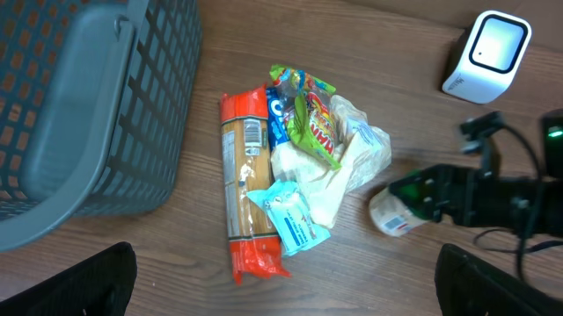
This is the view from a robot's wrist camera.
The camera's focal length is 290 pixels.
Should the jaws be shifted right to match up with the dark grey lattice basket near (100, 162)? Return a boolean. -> False
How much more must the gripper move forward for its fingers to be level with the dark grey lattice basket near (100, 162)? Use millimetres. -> 121
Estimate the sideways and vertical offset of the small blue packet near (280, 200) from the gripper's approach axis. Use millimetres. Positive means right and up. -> -3, -153
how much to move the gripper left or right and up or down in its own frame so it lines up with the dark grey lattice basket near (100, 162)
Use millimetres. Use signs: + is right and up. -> -137, -25
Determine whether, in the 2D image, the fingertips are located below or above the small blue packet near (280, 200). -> Below
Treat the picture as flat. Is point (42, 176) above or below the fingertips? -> Above
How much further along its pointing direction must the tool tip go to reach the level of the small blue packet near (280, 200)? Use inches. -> 10.1
